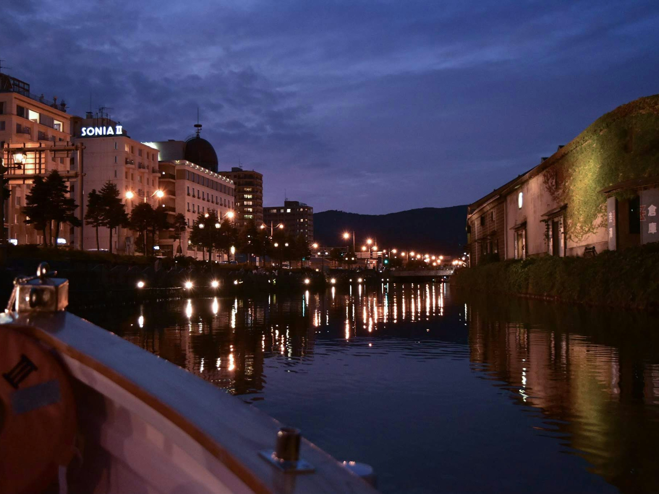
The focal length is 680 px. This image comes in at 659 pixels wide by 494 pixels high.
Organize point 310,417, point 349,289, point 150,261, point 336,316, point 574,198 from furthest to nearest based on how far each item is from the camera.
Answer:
point 349,289 → point 150,261 → point 574,198 → point 336,316 → point 310,417

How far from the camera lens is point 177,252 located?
252 ft

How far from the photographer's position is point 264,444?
2.57 meters

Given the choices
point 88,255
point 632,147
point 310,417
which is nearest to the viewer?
point 310,417

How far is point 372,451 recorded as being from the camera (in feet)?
18.3

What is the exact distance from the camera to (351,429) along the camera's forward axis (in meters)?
6.35

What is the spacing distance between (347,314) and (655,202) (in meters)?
12.5

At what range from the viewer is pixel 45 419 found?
2535 millimetres

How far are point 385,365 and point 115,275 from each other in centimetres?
2380

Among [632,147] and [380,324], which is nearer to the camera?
[380,324]

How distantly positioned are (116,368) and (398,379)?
711cm

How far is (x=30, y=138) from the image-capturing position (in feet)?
261

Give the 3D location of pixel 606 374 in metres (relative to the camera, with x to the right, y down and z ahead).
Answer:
(3.87, 1.79, 9.51)

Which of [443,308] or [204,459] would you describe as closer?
[204,459]

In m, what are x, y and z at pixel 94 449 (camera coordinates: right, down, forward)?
(-1.01, 0.87, 2.92)

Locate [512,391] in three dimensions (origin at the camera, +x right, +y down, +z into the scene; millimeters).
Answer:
(2240, 1771, 8309)

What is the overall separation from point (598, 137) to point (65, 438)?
1231 inches

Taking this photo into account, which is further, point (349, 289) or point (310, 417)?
point (349, 289)

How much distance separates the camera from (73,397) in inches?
104

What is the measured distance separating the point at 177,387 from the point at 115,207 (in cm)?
6735

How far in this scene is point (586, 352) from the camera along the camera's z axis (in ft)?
38.9

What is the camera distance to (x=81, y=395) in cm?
291

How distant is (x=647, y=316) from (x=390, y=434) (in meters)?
15.5
